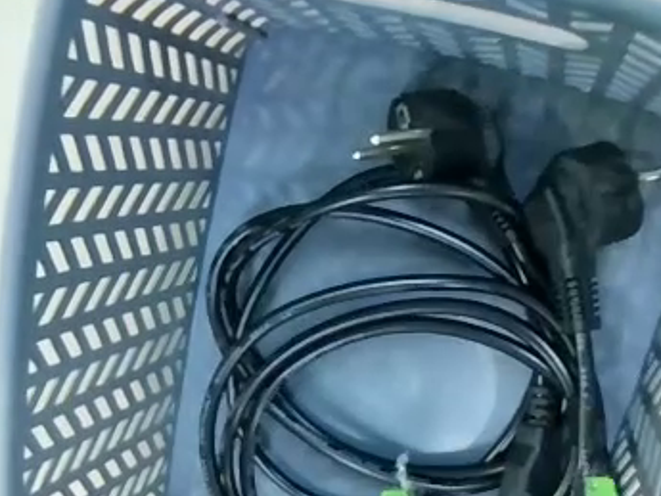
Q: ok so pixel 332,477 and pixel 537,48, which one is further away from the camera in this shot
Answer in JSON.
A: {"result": "pixel 332,477"}
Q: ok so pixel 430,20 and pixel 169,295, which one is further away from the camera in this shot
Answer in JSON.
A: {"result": "pixel 169,295"}
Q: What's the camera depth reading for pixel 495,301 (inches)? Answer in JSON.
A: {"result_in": 10.4}
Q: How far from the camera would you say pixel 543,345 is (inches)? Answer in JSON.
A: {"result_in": 9.7}
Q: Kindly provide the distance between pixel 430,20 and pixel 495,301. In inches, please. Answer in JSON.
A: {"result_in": 4.3}
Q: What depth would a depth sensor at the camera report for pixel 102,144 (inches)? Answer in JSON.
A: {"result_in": 9.0}
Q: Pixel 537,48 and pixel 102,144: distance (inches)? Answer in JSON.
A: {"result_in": 5.8}
